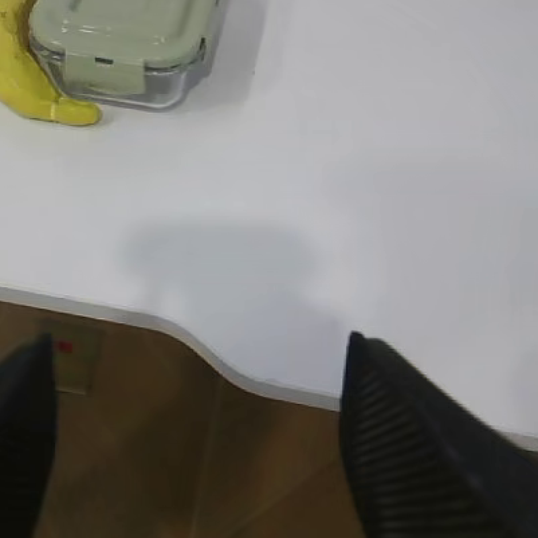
Is the target, the banana near (20, 50), left or right of where the fingers are?
Left

How far is the banana near (20, 50) in front of your fingers, counting only the direction they point?
Around 31.1 cm

